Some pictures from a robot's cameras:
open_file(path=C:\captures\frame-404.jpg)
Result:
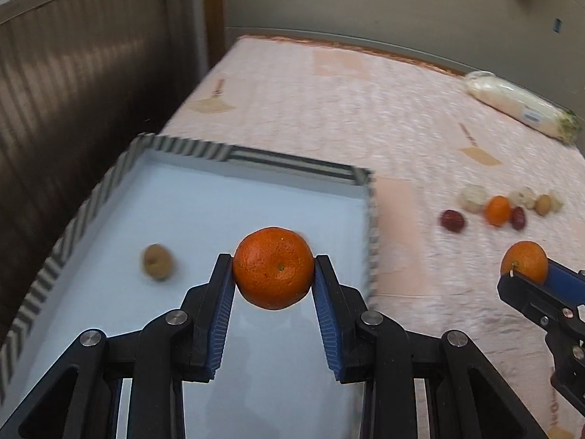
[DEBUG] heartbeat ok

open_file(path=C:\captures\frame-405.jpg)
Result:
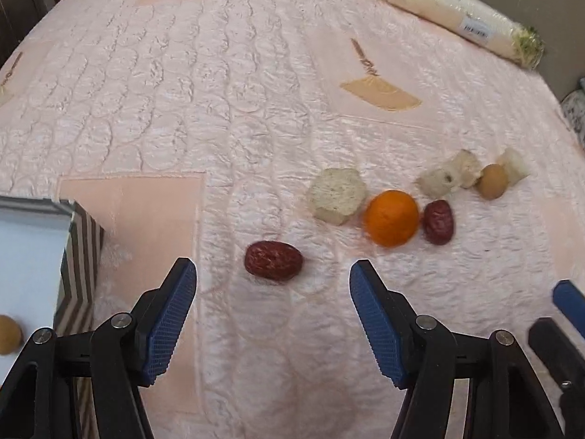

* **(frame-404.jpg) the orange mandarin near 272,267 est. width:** 3.1cm
